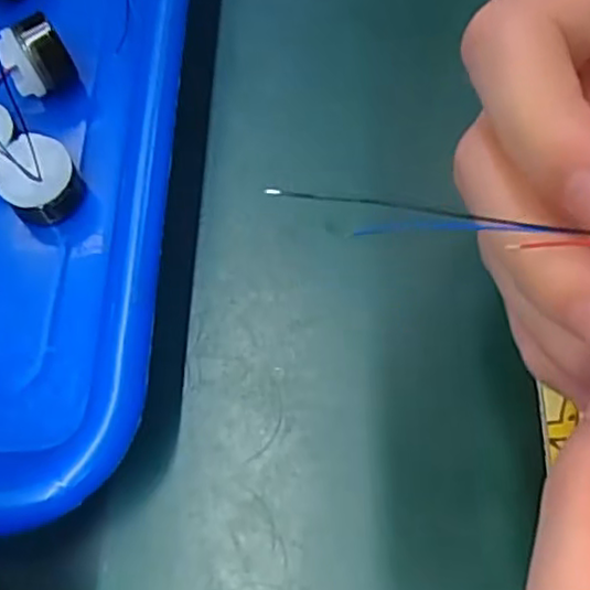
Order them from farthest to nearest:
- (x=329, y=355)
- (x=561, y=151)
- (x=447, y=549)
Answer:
(x=329, y=355)
(x=447, y=549)
(x=561, y=151)

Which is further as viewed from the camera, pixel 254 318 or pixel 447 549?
pixel 254 318

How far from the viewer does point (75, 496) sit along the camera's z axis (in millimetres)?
164

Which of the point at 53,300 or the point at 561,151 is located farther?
the point at 53,300

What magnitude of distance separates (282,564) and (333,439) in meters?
0.032

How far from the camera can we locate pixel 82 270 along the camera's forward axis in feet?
0.681

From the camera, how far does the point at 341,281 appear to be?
8.16 inches

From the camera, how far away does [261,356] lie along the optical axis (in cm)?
20.0

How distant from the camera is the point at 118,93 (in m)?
0.222

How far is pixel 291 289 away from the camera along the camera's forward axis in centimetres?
20.7

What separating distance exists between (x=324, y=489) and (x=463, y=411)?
3.9 centimetres

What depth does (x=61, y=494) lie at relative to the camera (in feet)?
0.534

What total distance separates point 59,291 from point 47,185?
0.029 m

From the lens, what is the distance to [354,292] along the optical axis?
20.6 centimetres

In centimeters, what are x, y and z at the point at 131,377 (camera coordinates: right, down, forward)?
(-3.7, 1.9, 17.2)

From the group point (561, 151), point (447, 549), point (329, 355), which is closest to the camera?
point (561, 151)

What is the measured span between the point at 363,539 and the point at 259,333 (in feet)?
0.191

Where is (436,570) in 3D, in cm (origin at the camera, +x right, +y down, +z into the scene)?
(3.3, 6.4, 17.8)

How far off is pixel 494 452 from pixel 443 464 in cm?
1.3

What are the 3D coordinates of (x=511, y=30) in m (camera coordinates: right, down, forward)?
(0.036, -0.044, 0.122)

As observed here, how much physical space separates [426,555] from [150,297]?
0.291 feet

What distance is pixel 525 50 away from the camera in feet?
0.392
